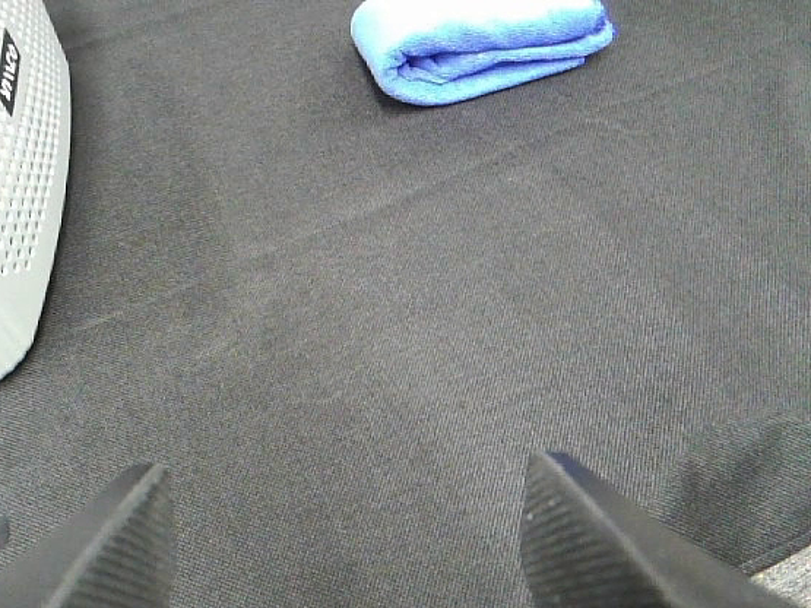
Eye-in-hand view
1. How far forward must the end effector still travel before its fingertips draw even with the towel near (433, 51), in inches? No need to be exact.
17
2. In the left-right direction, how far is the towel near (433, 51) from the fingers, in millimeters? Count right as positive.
69
